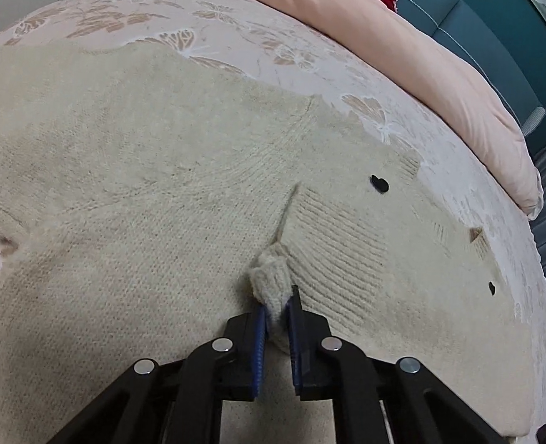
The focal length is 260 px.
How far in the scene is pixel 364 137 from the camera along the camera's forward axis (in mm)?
252

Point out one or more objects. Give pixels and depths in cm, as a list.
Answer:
- cream sweater (118, 192): 11.1 cm
- ribbed cuff (272, 283): 10.9 cm

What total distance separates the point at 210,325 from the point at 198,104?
0.151 meters

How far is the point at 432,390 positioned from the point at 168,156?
0.159 m

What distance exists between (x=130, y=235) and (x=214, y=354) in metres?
0.066

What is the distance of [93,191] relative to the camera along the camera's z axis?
0.346 feet

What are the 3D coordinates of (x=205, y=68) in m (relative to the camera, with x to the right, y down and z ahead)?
(-0.062, -0.140, 0.199)

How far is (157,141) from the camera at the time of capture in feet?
0.456

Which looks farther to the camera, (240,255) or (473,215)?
(473,215)

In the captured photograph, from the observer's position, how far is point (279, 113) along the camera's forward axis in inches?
8.10

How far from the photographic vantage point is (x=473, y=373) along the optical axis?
158mm

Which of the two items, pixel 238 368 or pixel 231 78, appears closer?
pixel 238 368

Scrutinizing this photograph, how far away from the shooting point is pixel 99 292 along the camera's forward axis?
8.2 centimetres

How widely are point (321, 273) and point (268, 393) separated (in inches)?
2.67

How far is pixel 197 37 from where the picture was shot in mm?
228

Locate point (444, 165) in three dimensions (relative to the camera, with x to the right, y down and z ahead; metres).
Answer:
(0.304, -0.103, 0.374)

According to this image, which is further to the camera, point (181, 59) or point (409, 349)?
point (181, 59)

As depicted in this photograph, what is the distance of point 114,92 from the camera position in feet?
0.464
